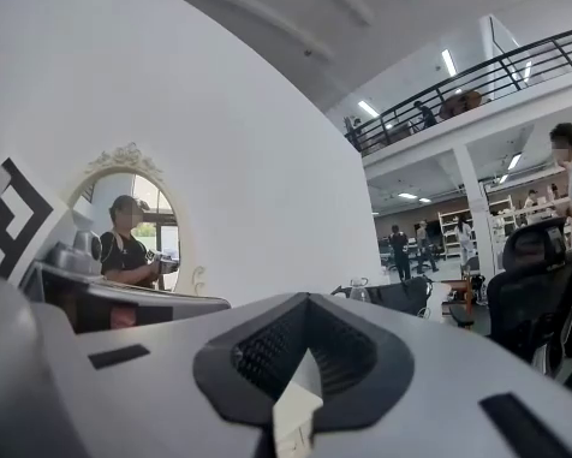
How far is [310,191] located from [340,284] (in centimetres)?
63.4

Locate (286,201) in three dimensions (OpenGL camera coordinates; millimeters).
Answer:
(2, 149, -975)

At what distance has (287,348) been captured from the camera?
0.300 ft

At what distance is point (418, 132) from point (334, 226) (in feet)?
9.040

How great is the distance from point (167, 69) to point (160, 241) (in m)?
0.815

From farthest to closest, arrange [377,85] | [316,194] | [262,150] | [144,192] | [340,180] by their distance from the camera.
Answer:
[377,85]
[340,180]
[316,194]
[262,150]
[144,192]

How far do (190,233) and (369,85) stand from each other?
4.944 meters

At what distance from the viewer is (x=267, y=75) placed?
40.40 inches

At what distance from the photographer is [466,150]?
182.3 centimetres

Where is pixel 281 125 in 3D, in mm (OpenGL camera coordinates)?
(-38, 646, -1035)

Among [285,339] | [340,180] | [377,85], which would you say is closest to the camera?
[285,339]

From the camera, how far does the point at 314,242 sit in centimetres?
105.7

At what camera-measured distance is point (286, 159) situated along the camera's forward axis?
1.016 metres

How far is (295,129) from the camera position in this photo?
1.103 metres

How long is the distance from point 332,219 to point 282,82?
108.9 centimetres

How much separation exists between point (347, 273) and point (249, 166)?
93.0 cm

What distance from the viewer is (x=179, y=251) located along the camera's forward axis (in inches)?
25.28

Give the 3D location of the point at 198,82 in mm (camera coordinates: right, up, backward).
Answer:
(-471, 728, -724)

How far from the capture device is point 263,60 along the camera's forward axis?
3.372 feet

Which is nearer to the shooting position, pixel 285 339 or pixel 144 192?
pixel 285 339

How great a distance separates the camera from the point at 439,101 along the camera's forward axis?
224.4cm

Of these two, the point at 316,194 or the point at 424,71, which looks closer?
the point at 316,194
